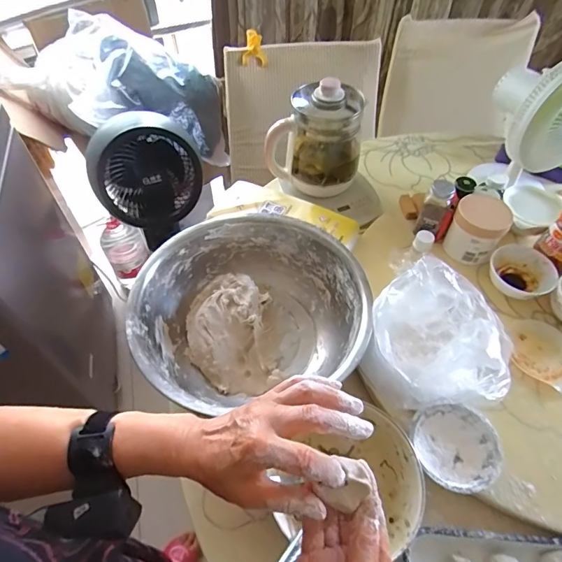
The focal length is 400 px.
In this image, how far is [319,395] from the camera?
32.5 cm

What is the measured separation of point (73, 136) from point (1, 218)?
0.457 meters

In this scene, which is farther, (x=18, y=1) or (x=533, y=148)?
(x=18, y=1)

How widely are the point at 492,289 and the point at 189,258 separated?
572 mm

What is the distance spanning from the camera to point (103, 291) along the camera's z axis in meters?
1.631

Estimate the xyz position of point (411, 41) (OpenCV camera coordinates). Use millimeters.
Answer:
(410, -753, 1270)

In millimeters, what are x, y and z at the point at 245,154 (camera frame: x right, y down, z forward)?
(-115, -405, 1288)

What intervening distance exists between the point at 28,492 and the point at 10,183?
1280 mm

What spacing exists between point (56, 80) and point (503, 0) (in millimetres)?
1528

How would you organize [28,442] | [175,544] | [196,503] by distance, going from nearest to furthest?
[28,442], [196,503], [175,544]

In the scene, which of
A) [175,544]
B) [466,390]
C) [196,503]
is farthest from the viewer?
[175,544]

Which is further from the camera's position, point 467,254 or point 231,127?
point 231,127

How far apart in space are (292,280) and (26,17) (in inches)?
48.92

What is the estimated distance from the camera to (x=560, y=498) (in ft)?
1.802

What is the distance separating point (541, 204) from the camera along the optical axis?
0.820 meters

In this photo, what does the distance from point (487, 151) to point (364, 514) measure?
1046 mm

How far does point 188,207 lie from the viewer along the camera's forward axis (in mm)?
988

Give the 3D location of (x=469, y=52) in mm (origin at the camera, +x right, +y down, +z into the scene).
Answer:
(609, -740, 1305)

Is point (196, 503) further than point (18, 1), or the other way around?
point (18, 1)

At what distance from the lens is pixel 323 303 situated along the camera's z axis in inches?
29.98

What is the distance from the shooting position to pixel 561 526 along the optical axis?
1.736ft

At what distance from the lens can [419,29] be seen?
1.242m

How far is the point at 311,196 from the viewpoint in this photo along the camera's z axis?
3.071 ft
